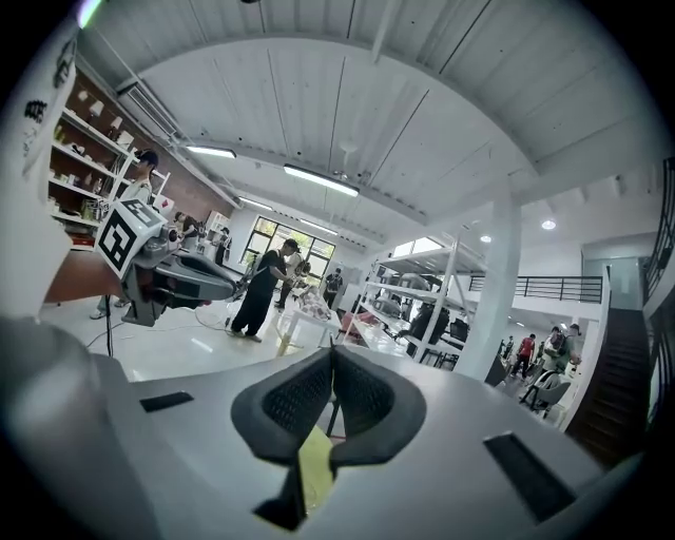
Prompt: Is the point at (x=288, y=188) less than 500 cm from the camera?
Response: Yep

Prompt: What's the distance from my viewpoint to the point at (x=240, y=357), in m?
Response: 1.635 m

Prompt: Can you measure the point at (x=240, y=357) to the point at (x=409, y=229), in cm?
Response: 366.7 cm

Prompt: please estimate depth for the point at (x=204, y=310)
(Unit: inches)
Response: 83.9 in

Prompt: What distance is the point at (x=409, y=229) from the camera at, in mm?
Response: 3174 mm

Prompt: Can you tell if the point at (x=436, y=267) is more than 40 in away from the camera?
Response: Yep

